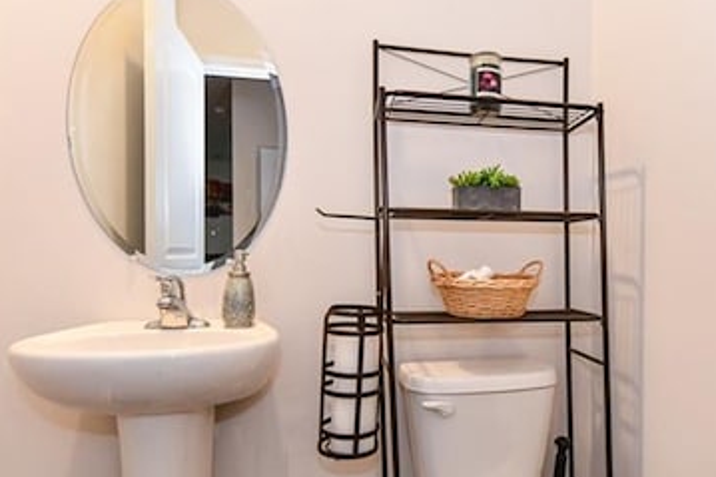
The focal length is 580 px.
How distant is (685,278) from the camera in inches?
45.6

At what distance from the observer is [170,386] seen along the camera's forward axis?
3.61ft

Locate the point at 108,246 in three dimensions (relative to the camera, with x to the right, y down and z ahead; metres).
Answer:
(-0.58, 0.02, 1.50)

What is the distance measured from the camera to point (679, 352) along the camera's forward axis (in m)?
1.18

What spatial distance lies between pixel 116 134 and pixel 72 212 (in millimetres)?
213

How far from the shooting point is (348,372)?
1379mm

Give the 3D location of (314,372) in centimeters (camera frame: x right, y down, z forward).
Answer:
(-10, 35, 153)

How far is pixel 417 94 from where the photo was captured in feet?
4.45

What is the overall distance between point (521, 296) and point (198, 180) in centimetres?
85

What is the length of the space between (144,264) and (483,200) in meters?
0.84

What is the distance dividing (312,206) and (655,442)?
101cm

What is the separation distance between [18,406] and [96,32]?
0.90m

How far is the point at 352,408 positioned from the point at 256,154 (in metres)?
0.67

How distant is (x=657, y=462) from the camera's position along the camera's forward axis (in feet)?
4.12

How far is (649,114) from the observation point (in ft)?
4.26

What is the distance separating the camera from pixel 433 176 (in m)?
1.55

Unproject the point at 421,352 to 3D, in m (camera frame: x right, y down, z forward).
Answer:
(0.18, 0.31, 1.55)

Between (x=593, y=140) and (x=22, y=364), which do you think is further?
(x=593, y=140)

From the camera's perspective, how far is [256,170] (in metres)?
1.53

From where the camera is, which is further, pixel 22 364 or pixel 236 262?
pixel 236 262

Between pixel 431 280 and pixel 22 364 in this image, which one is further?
pixel 431 280
